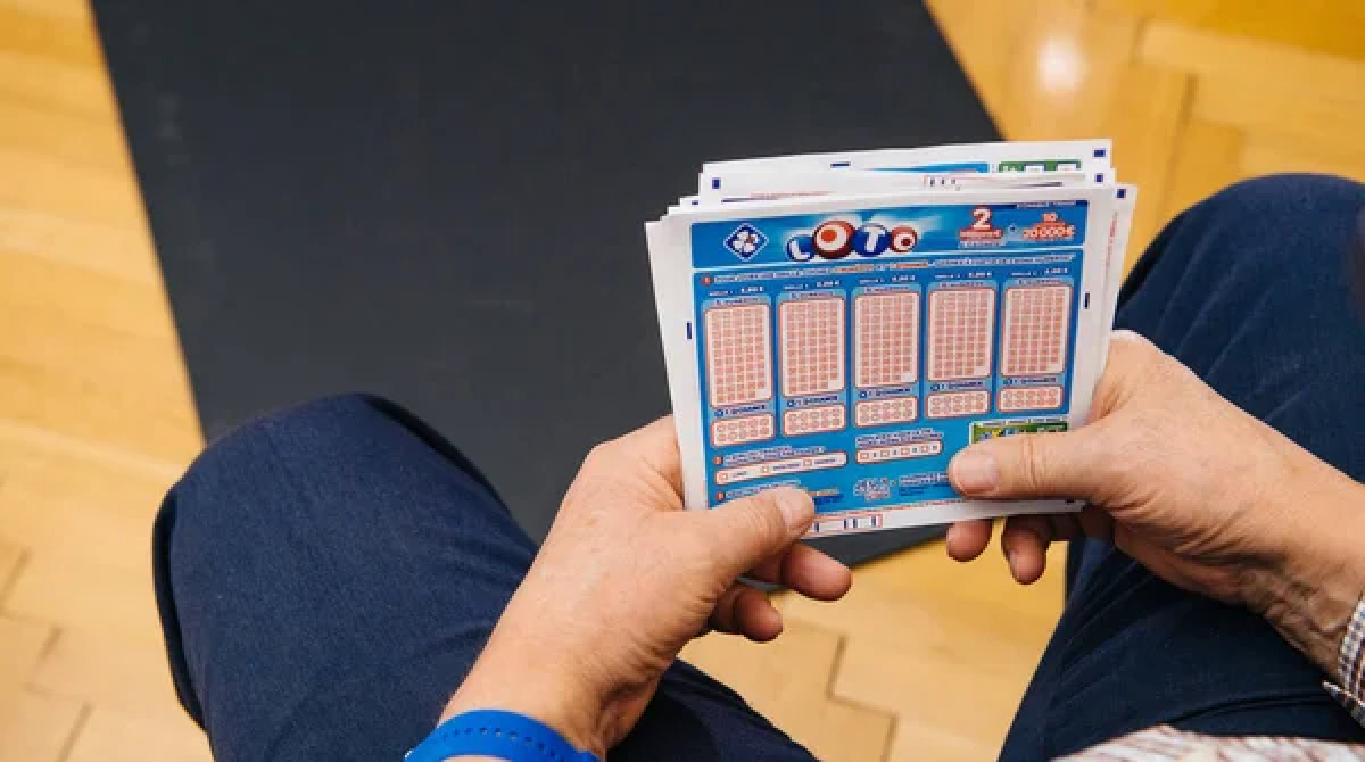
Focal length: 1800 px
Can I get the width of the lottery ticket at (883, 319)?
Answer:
about 7.7 inches
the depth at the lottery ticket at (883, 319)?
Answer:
about 29.1 inches
